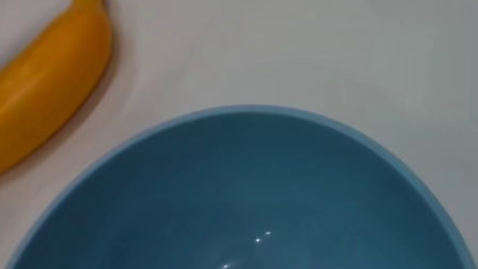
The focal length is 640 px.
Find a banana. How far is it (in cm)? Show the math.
Position in the image: (13, 111)
Endpoints: (4, 66), (62, 125)
Span in the image = √((62 − 4)² + (125 − 66)²) = 83 px
True span ≈ 3.8 cm
Distance = focal length × true span ÷ span in the image = 640 × 3.8 ÷ 83 = 29.3 cm
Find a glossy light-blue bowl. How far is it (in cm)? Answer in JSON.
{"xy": [251, 213], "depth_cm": 24.2}
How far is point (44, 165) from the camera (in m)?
0.31
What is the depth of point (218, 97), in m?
0.30
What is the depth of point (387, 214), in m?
0.21
